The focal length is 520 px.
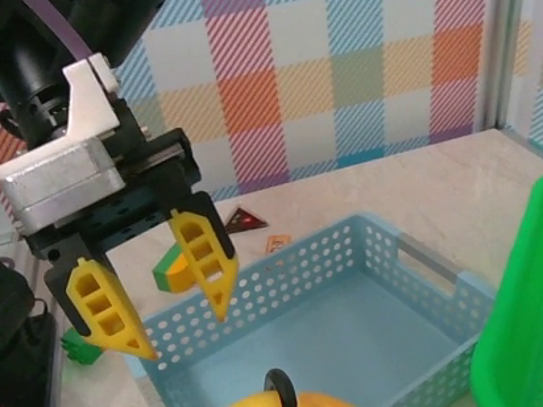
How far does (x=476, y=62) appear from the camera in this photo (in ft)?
2.841

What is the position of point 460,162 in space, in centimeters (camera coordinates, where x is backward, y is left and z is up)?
(-79.2, -29.1, 6.2)

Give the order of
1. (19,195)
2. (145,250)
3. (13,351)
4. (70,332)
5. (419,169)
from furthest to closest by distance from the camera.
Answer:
(419,169) → (145,250) → (70,332) → (13,351) → (19,195)

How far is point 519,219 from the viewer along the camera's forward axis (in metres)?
0.657

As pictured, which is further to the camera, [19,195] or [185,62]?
[185,62]

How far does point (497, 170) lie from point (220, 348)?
490 mm

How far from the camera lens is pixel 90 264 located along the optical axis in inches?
10.18

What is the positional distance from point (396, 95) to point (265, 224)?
12.81 inches

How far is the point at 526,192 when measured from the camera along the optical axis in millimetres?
702

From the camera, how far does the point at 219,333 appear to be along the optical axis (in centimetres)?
53.3

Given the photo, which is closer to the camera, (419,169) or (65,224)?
(65,224)

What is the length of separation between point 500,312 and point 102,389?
38.9 centimetres

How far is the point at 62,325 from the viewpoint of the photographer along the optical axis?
61.4 cm

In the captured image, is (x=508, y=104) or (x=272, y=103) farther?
(x=508, y=104)

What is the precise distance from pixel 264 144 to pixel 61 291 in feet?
1.982

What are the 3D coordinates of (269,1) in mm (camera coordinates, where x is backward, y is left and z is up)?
(-726, 2, 277)

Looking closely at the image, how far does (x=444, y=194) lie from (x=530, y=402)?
1.129 ft

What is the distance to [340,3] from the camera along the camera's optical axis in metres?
0.755

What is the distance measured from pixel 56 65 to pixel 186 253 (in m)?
0.125

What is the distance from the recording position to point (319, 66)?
0.793m

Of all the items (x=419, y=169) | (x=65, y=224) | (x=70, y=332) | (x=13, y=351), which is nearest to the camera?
(x=65, y=224)

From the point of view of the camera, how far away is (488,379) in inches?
14.16

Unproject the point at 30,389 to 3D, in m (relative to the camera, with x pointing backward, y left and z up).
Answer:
(-0.514, 0.242, -0.187)
